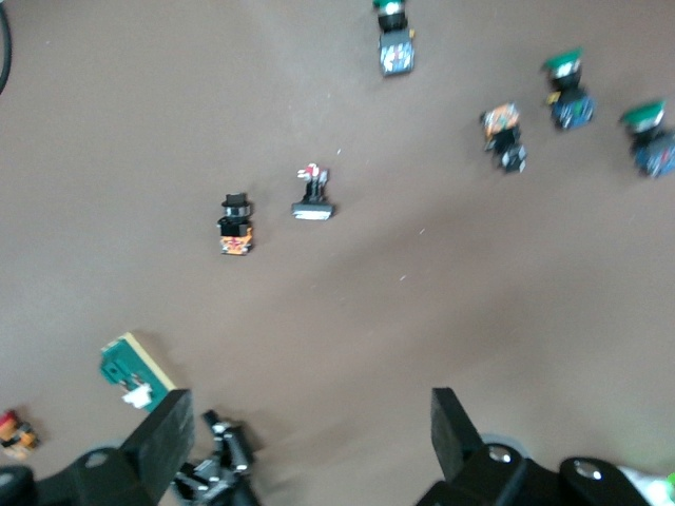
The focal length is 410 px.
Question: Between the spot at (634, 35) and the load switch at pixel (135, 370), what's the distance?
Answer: 74.6 centimeters

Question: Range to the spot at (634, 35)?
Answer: 44.1 centimeters

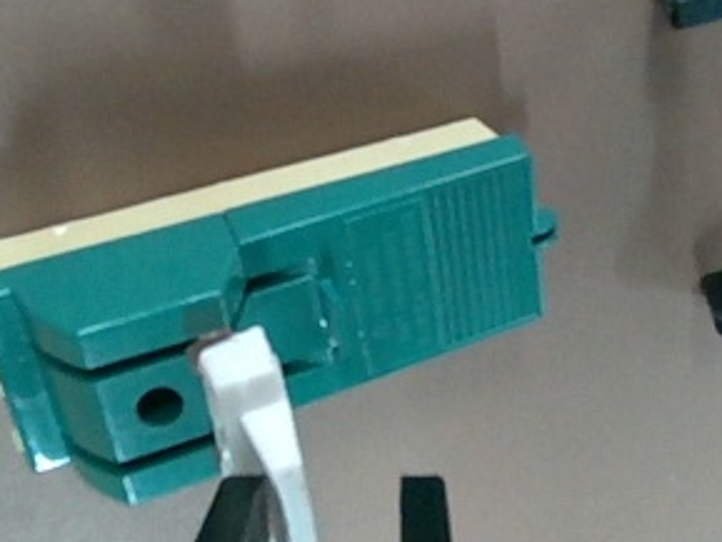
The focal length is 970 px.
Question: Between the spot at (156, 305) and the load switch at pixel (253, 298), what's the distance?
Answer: 2.4 centimeters

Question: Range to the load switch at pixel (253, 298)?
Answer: 19.6 centimeters

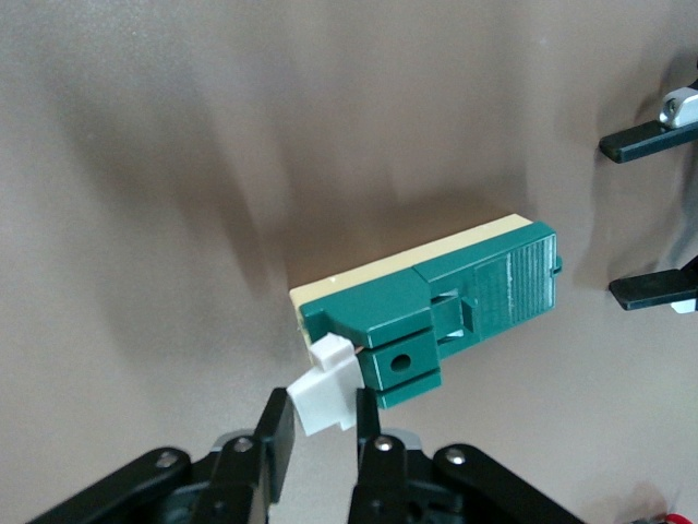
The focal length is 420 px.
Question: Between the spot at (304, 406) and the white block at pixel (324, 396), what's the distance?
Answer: 0.8 centimeters

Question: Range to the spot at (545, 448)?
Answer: 29.5 centimeters

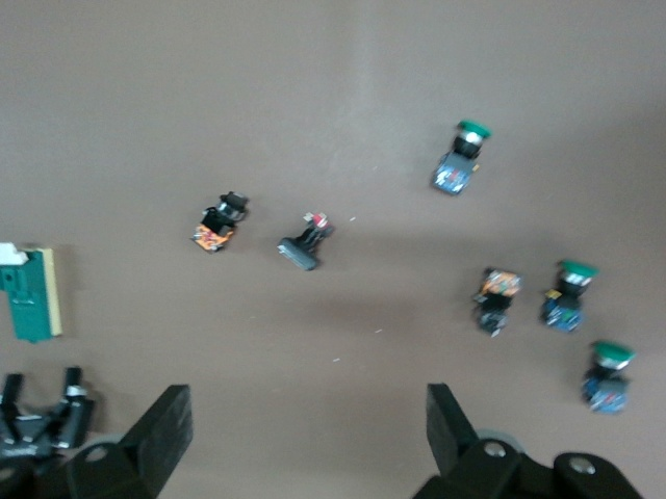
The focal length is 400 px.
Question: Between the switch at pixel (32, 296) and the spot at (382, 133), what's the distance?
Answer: 49.0 centimeters

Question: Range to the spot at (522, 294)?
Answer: 48.3 centimeters

